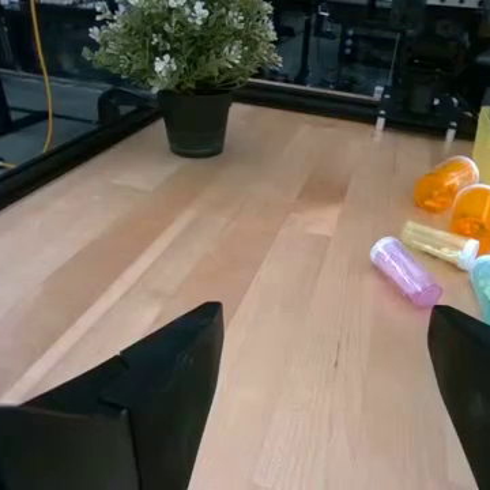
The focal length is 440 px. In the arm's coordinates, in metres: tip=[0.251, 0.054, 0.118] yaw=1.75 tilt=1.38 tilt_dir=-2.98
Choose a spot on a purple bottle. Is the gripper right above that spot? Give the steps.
Purple bottle: pixel (394, 259)
Where the gripper would land: below the picture
Gap right in the picture ≈ 0.086 m
Gap up in the picture ≈ 0.212 m
Picture right, in the arm's axes = (cos(yaw), sin(yaw)) = (cos(1.75), sin(1.75)) = (-0.178, 0.984)
Picture up, in the arm's axes = (-sin(yaw), cos(yaw)) = (-0.984, -0.178)
Move = gap right × picture right + gap up × picture up = 0.086 × (-0.178, 0.984) + 0.212 × (-0.984, -0.178) = (-0.224, 0.047) m
New position = tip + move = (0.251, 0.054) + (-0.224, 0.047) = (0.027, 0.101) m
Distance to move = √((-0.224)² + 0.047²) = 0.229 m
Lined up (within 0.02 m)? 0.229 ≥ 0.02, so no
